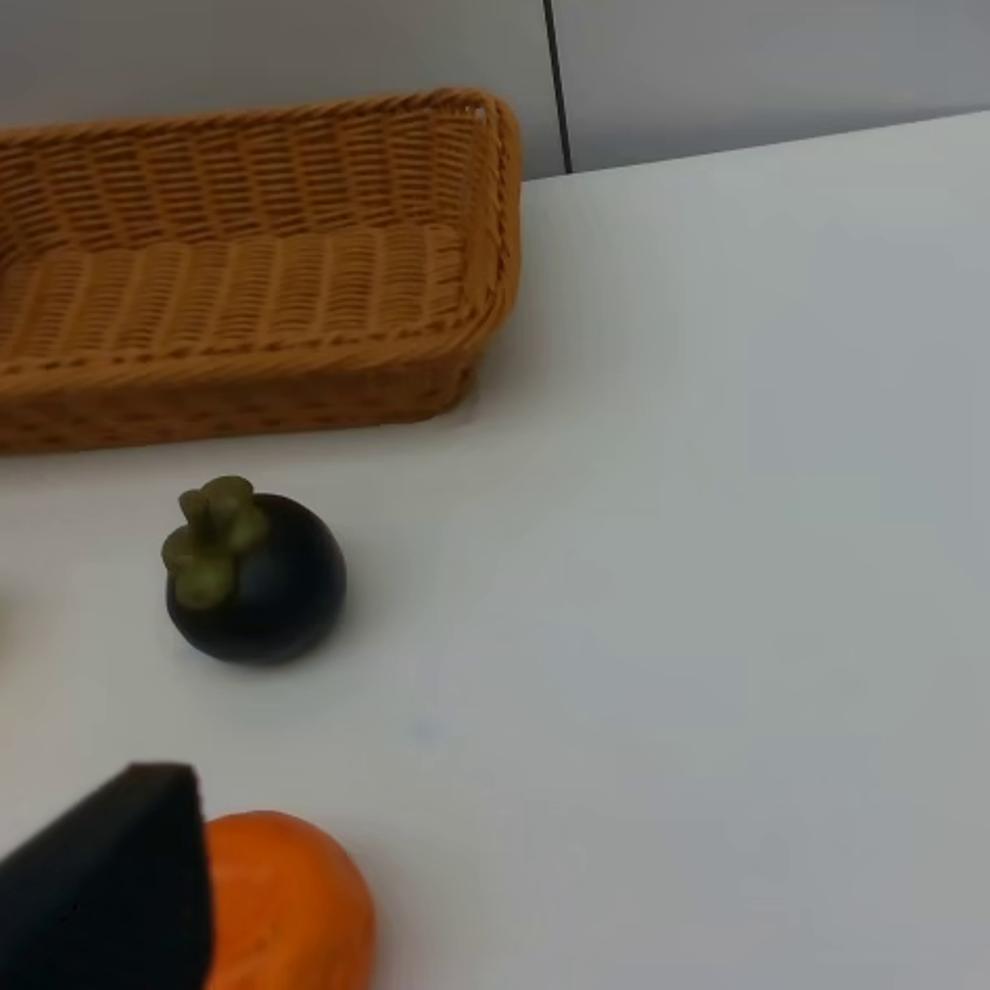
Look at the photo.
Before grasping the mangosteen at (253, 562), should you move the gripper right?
no
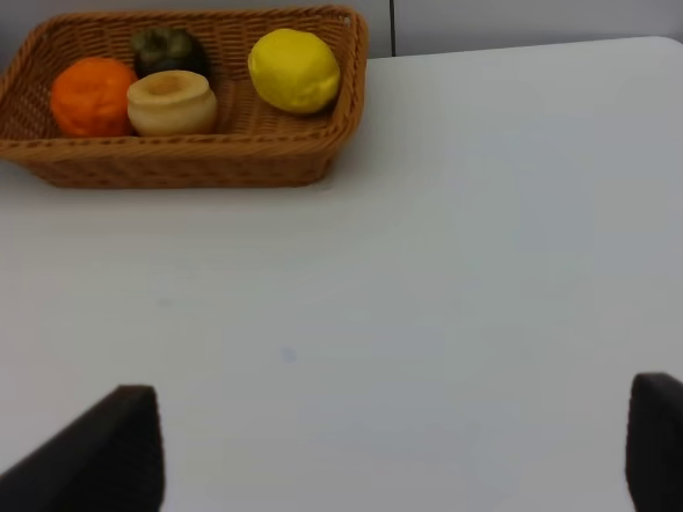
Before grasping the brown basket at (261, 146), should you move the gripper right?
no
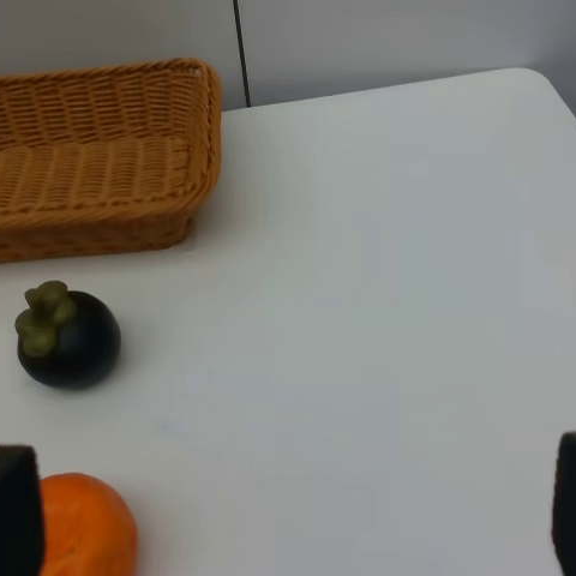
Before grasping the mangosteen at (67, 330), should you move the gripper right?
no
